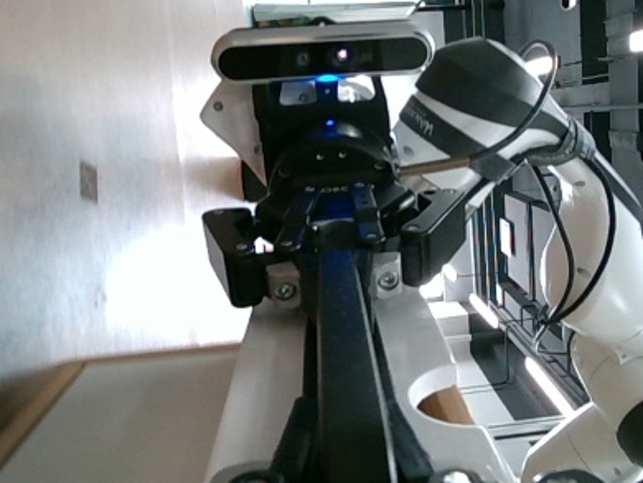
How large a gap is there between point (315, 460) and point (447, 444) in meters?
0.05

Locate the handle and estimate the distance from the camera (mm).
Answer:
[353, 370], 146 mm

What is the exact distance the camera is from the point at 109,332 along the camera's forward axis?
0.46 metres

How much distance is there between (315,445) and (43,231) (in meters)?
0.27

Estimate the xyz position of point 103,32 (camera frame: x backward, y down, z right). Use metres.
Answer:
(-0.485, -0.157, -0.162)

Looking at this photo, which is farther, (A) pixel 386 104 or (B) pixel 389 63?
(A) pixel 386 104

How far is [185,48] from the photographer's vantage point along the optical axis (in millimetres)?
777

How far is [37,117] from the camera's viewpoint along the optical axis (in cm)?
36.6

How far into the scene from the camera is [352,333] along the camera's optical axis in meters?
0.16

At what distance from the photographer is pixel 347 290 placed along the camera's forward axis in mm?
186

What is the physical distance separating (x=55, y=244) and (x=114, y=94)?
0.17 m

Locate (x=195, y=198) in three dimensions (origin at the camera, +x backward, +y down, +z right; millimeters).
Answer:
(-772, -52, -146)

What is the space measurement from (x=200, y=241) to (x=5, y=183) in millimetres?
461

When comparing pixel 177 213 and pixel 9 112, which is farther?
pixel 177 213

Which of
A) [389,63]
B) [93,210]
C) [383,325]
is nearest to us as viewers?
[383,325]

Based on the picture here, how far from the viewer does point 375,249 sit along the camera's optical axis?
24.5 cm

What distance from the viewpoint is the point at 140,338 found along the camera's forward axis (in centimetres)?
52.9

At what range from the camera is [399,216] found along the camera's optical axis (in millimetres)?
283
